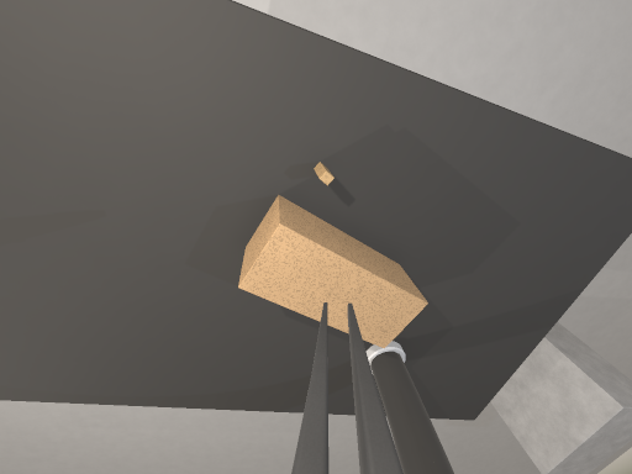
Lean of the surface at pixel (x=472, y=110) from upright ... 90°
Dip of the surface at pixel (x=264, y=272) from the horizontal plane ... 0°
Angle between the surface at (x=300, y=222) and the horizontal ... 90°
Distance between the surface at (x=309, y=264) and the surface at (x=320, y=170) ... 13 cm
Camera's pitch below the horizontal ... 62°
